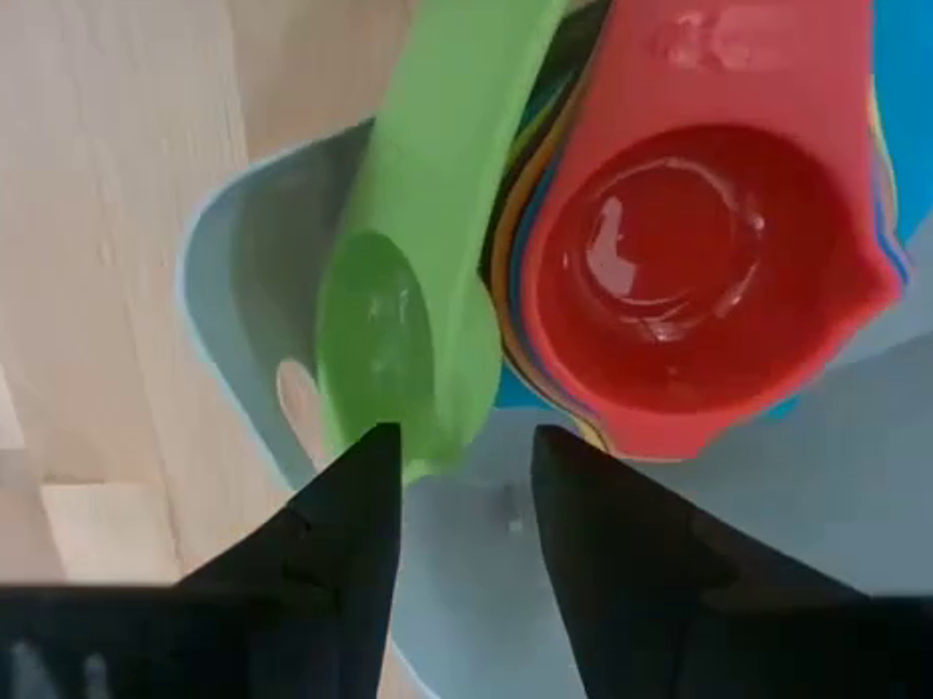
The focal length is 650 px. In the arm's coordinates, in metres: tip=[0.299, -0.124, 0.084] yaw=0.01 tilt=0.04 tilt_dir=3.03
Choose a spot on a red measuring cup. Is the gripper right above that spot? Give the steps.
Red measuring cup: pixel (709, 275)
Going straight down, the gripper lands at: (465, 430)
Offset right in the picture: about 0.050 m
Offset up in the picture: about 0.021 m
Picture right, in the arm's axes = (cos(yaw), sin(yaw)) = (cos(0.01), sin(0.01)) = (1.000, 0.010)
Picture up, in the arm's axes = (-sin(yaw), cos(yaw)) = (-0.010, 1.000)
Move = offset right * picture right + offset up * picture up = 0.050 * (1.000, 0.010) + 0.021 * (-0.010, 1.000) = (0.050, 0.022) m
New position = tip + move = (0.299, -0.124) + (0.050, 0.022) = (0.349, -0.102) m
Distance to move = sqrt(0.050^2 + 0.022^2) = 0.055 m
Lined up (within 0.02 m)? 0.055 >= 0.02, so no
